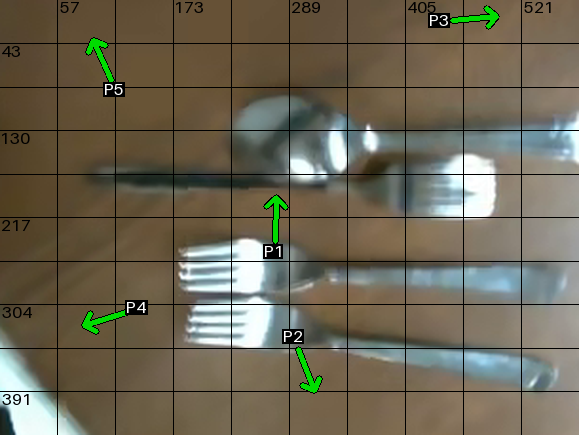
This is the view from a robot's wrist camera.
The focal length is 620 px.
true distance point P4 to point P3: 0.266 metres.
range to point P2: 0.333 metres.
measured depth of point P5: 0.310 metres.
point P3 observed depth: 0.296 metres.
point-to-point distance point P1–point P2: 0.107 metres.
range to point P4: 0.336 metres.
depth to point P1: 0.317 metres.
